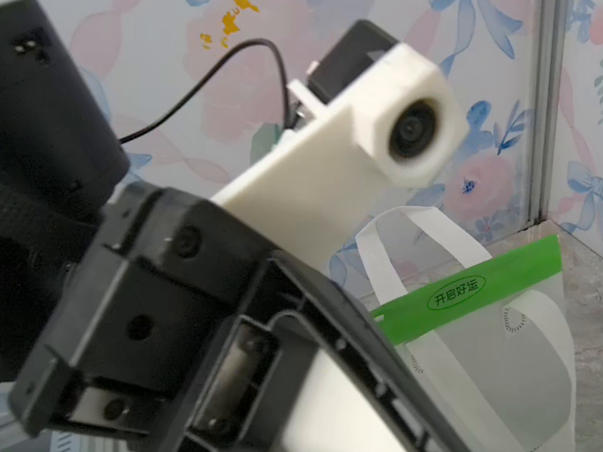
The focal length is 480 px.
(1) Report the depth value at the point at (377, 350).
Options: 27.2 cm | 17.7 cm | 11.5 cm | 7.5 cm
Solution: 11.5 cm
(2) How far away does the point at (283, 206) sit from the point where this was shot?
Options: 15.9 cm | 7.6 cm
Solution: 15.9 cm
(3) Estimate how far the point at (119, 276) lies from the point at (151, 1) in the physical scene.
Options: 107.6 cm | 51.0 cm | 226.8 cm | 478.2 cm
Solution: 51.0 cm
(4) How far does the point at (519, 69) lie from the point of view of this shot?
Options: 72.1 cm | 144.9 cm | 35.8 cm
Solution: 72.1 cm
(5) camera-to-point at (568, 142) minus camera-to-point at (342, 407)?
Options: 61.7 cm | 29.5 cm
Solution: 61.7 cm
